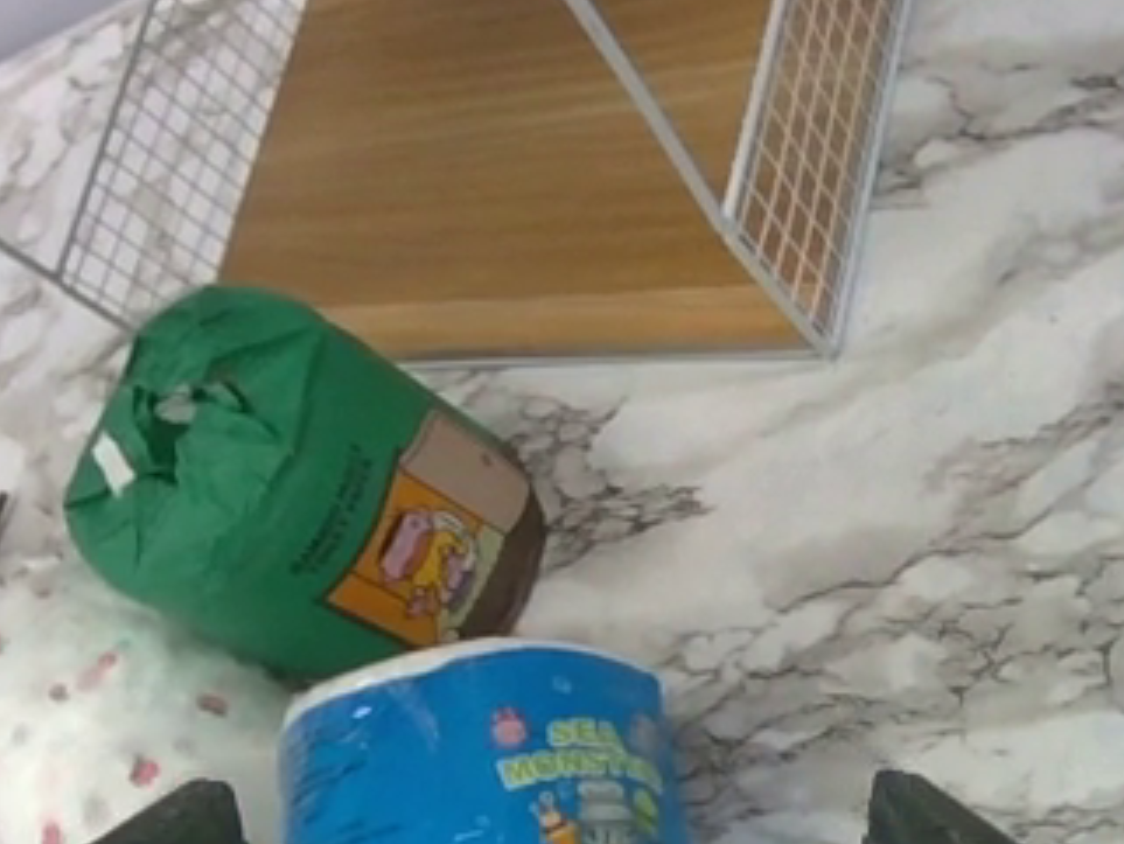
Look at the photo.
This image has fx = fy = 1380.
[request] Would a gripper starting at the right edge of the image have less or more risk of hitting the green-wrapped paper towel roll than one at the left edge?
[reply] less
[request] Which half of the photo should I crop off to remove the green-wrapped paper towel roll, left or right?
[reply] left
